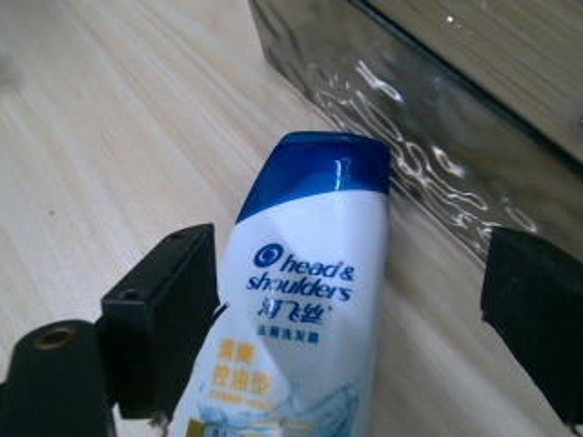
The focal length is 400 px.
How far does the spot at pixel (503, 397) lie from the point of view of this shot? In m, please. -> The spot at pixel (503, 397) sits about 0.135 meters away.
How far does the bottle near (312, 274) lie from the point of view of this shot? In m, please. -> The bottle near (312, 274) sits about 0.122 meters away.
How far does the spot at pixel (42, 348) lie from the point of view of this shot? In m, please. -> The spot at pixel (42, 348) sits about 0.061 meters away.
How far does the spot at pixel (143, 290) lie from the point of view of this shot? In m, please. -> The spot at pixel (143, 290) sits about 0.066 meters away.
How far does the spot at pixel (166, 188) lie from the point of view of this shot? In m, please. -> The spot at pixel (166, 188) sits about 0.179 meters away.
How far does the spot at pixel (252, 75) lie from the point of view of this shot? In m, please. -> The spot at pixel (252, 75) sits about 0.191 meters away.
